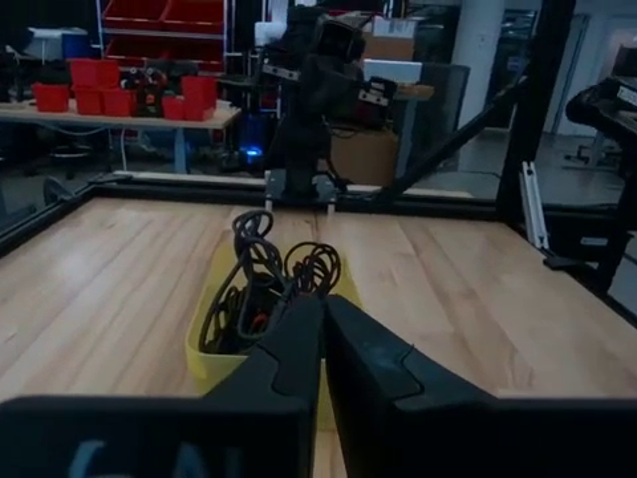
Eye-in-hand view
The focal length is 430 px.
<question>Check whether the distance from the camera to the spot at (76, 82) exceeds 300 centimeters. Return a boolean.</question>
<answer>False</answer>
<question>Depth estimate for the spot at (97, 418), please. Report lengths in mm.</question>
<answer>About 33 millimeters.</answer>
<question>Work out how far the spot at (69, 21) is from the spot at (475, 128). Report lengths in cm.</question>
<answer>About 469.1 centimeters.</answer>
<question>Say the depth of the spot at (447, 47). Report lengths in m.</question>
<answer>About 4.321 meters.</answer>
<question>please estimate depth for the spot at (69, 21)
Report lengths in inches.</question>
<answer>About 159.4 inches.</answer>
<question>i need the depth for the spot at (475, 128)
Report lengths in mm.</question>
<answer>About 759 millimeters.</answer>
